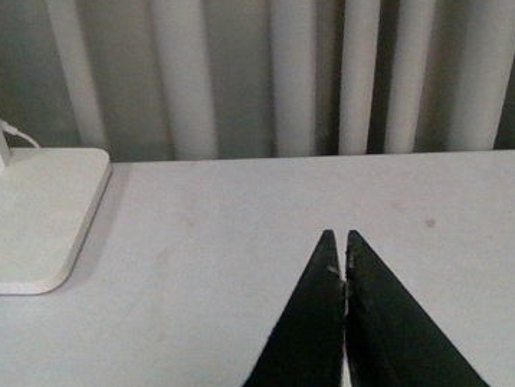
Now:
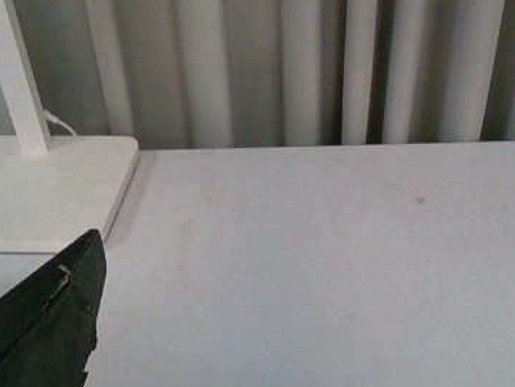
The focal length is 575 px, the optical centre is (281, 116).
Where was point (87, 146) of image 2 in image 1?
[50, 160]
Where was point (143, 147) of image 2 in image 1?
[115, 160]
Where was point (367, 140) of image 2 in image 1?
[368, 148]
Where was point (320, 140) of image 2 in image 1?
[315, 148]
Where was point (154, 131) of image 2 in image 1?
[130, 136]
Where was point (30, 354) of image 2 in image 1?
on the gripper
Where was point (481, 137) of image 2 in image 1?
[495, 145]
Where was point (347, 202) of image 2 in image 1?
[347, 225]
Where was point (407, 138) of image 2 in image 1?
[413, 146]
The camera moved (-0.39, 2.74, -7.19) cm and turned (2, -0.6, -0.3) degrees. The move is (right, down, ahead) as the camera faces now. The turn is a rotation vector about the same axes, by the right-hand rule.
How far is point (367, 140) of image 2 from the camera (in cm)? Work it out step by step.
Same point in image 1: (368, 148)
Lens distortion: small
Without the rotation = (368, 148) rotated by (-2, 0.6, 0.3) degrees = (374, 169)
Parallax in y = 169 − 140 = 29 px
Pixels from centre = 169 − 116 = 53 px
Depth = (focal length × move down − pixels from centre × move ahead) / parallax = (575 × 2.74 − 53 × (-7.19)) / 29 = (1575.5 − (-381.07)) / 29 = 1956.57 / 29 = 67.5 cm
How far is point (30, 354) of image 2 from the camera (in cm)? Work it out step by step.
Same point in image 1: it moves with the camera, so can't triangulate
Estimated depth ≈ 7.5 cm
